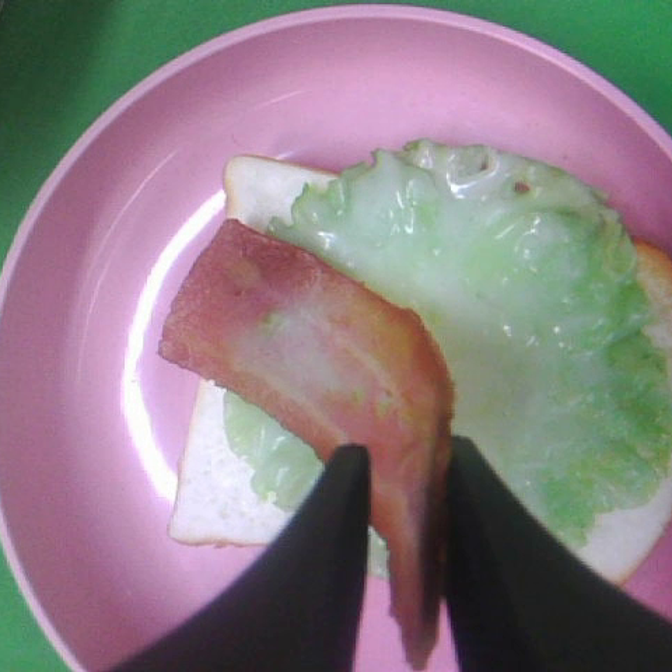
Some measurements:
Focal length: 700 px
[request] How much left-right adjustment before the fingers are lined up with the plate at (x=84, y=413)?
[reply] Left by 89 mm.
[request] Camera-to-plate at (x=84, y=413) range?
[reply] 207 mm.
